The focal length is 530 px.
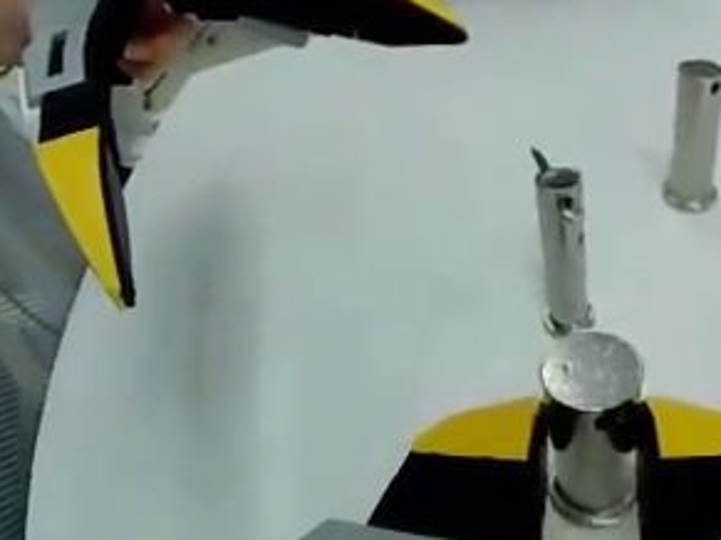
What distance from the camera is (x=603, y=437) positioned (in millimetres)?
93

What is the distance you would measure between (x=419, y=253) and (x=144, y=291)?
149 mm

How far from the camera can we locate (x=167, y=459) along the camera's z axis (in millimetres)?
182

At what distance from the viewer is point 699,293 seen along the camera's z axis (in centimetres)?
16.0

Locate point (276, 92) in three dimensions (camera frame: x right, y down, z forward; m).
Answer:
(-0.075, -0.137, 0.411)

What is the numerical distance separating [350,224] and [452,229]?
51mm

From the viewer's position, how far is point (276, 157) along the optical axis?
1.073ft

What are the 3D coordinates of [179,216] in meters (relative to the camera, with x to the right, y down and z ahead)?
(-0.112, -0.026, 0.306)

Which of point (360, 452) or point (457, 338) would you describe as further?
point (457, 338)

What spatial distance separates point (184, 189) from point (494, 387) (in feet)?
0.80

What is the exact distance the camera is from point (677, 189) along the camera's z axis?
0.622 feet

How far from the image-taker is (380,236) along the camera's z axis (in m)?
0.24

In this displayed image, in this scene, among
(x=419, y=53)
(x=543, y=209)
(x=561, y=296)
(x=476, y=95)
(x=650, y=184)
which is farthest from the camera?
(x=419, y=53)

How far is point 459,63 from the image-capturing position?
0.37 m

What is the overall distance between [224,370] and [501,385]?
11.0 cm

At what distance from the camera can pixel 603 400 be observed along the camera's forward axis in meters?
0.09

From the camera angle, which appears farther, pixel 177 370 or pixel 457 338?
pixel 177 370

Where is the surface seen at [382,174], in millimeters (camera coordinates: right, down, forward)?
(12, -50, 277)

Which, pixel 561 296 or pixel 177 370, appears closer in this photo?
pixel 561 296

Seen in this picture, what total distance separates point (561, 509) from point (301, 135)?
0.916ft

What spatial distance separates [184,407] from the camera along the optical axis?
0.653 feet

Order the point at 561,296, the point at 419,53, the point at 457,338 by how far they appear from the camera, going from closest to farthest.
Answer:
the point at 561,296, the point at 457,338, the point at 419,53

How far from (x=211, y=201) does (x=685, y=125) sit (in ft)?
0.84
